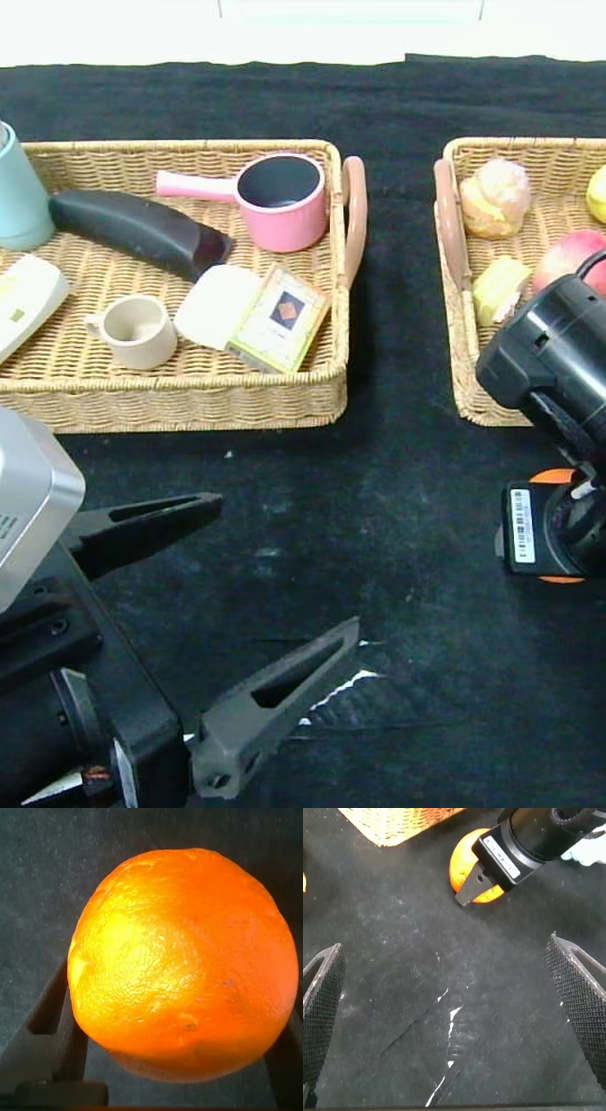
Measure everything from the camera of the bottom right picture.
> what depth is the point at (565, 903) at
Somewhere near 38 cm.
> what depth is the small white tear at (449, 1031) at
Somewhere near 25 cm.
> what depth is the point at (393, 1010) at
Somewhere near 24 cm.
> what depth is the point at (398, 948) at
Somewhere near 27 cm.
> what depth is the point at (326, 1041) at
Somewhere near 9 cm.
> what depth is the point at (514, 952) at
Somewhere near 32 cm.
